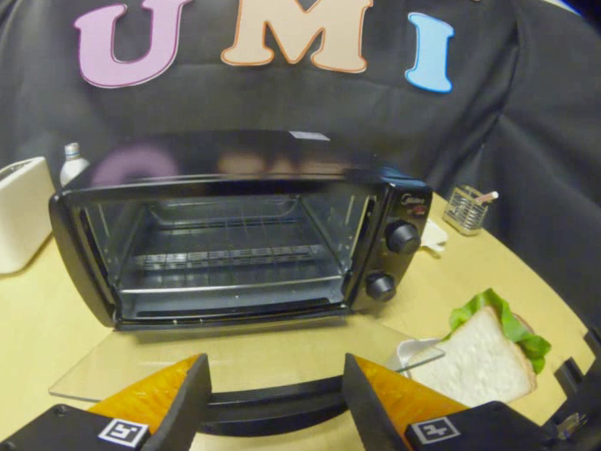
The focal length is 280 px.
Question: I'm trying to tell which is farther from the camera, pixel <83, 403> or the black toaster oven near <241, 245>.
Answer: The black toaster oven near <241, 245>, I'd say.

Question: Please tell me whether pixel <463, 328> or pixel <163, 230> is farther from the camera.
Answer: Pixel <163, 230>, it's more distant.

Question: Please report the distance between the lens and pixel <505, 178>.
Answer: Depth: 84.2 centimeters.

Question: Does the camera see pixel <434, 131> from a shorter distance than the small bottle near <71, 162>?
Answer: No

Question: Along the viewing direction, how far away is pixel <263, 97>?
Answer: 59.2 centimeters, roughly.

Question: what is distance of pixel <251, 325> to the camera
Answer: About 30.3 centimeters.

